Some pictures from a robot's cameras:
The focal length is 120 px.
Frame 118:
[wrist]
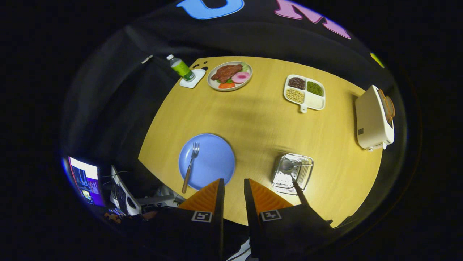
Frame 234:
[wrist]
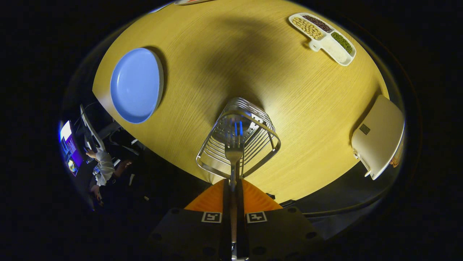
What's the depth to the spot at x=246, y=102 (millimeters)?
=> About 186 mm
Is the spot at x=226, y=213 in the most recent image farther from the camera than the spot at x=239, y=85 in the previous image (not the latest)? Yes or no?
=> No
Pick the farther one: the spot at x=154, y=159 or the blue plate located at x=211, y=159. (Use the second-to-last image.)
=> The spot at x=154, y=159
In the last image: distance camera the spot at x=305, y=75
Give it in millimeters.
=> About 159 mm
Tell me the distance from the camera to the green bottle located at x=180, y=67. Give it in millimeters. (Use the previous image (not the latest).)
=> About 445 mm
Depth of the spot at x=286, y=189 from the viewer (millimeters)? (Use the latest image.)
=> About 355 mm
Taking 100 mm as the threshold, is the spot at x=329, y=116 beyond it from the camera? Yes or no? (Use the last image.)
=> Yes
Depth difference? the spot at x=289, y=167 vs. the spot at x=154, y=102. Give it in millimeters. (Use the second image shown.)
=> About 72 mm
